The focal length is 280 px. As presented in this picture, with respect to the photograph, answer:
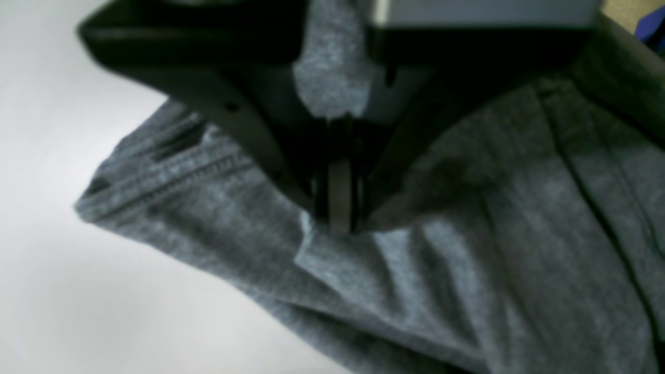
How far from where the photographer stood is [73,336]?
203 millimetres
